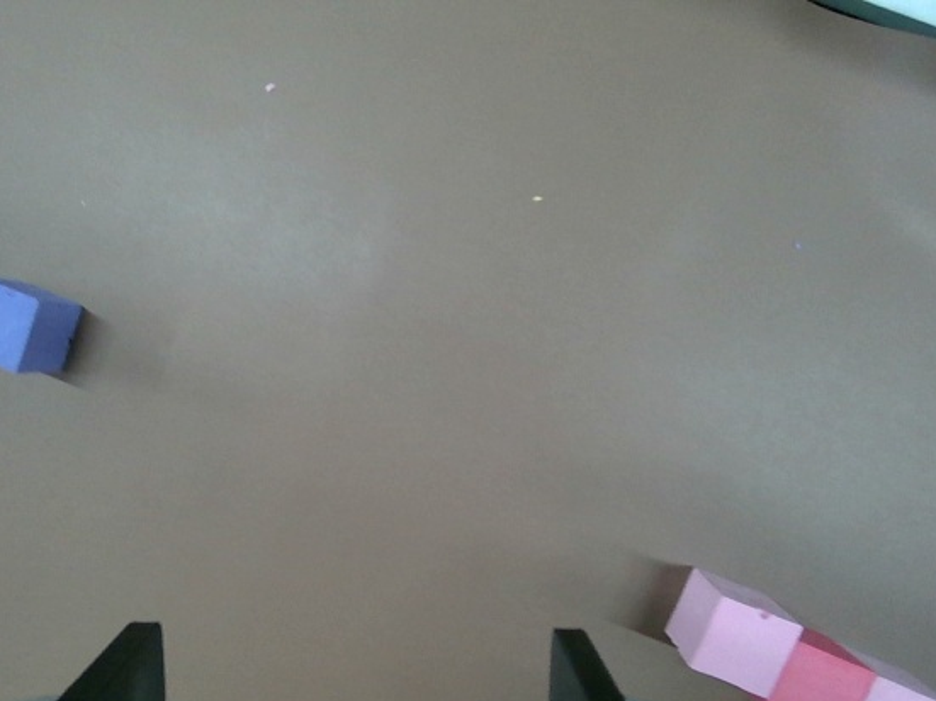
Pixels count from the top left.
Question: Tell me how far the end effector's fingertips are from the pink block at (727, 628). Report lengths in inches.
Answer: approx. 15.7 inches

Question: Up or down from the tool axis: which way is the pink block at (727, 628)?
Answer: down

